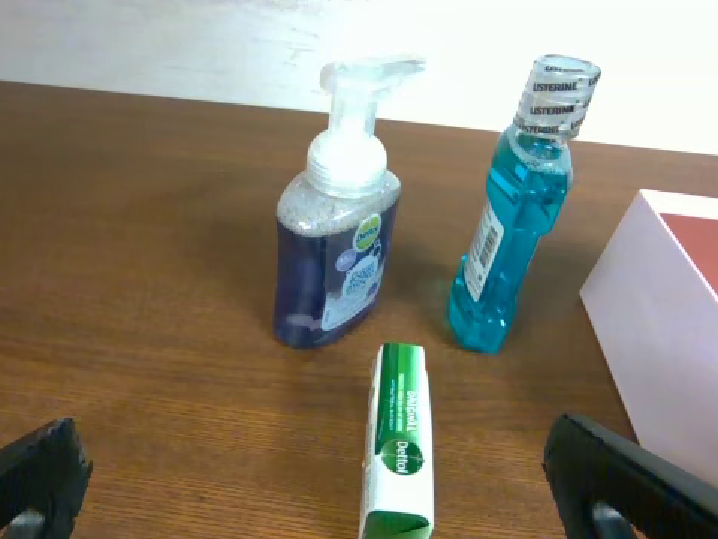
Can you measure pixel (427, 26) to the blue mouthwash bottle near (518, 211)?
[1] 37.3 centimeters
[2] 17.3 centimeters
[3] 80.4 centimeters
1
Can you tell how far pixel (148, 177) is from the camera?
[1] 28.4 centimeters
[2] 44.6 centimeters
2
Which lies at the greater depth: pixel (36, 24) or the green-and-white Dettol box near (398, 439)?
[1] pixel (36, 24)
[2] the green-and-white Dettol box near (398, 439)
1
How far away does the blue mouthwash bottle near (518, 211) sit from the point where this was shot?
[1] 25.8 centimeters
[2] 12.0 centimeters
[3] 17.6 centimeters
1
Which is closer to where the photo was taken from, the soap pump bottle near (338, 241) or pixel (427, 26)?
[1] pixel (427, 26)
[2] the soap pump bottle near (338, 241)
2
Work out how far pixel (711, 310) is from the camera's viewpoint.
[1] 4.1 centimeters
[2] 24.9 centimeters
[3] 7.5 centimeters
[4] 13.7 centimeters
2
